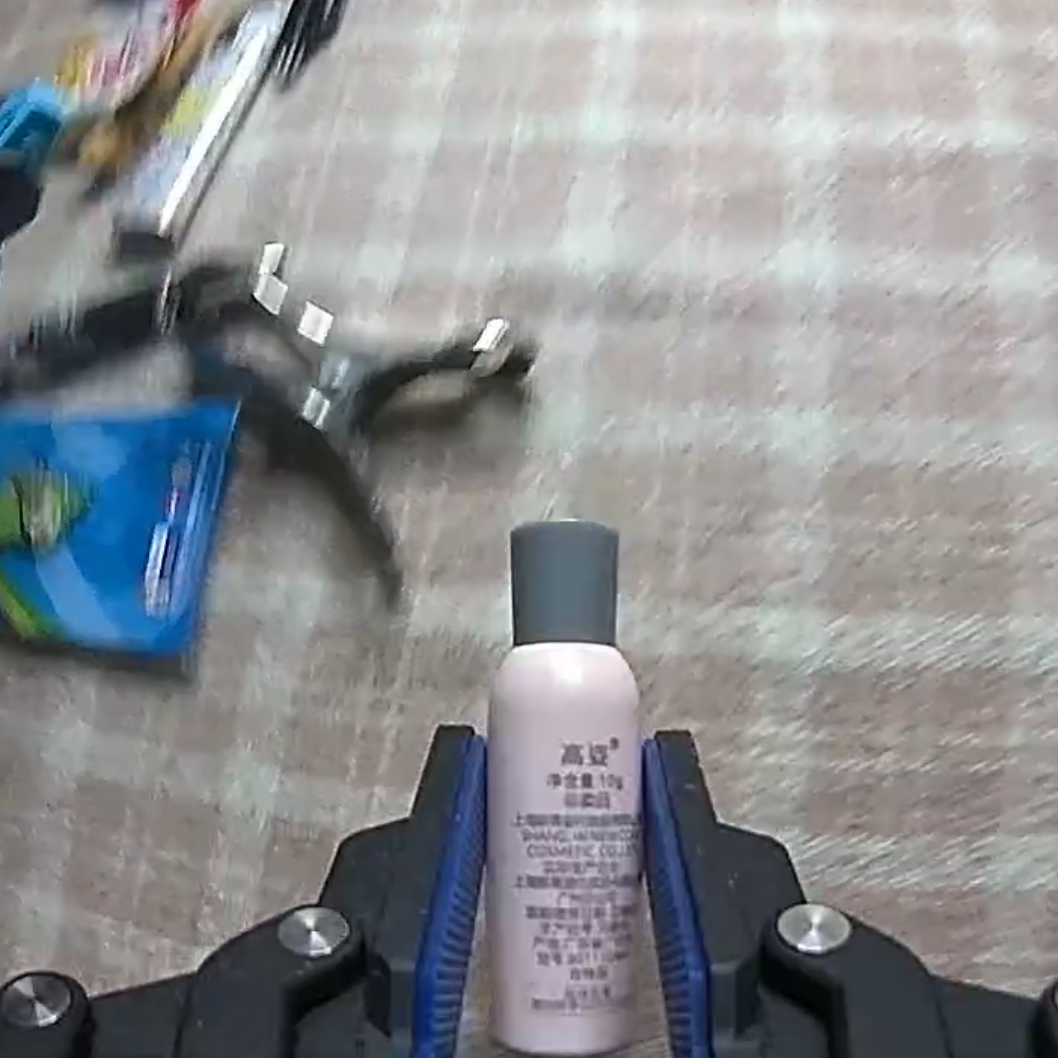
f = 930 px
- Set the gripper width for the grey cap at <562, 565>: how wide is it? Give it in centimetres.
= 1.4
- Figure out whether the blue packet at <44, 525> or the grey cap at <562, 565> is nearer the camera.
= grey cap
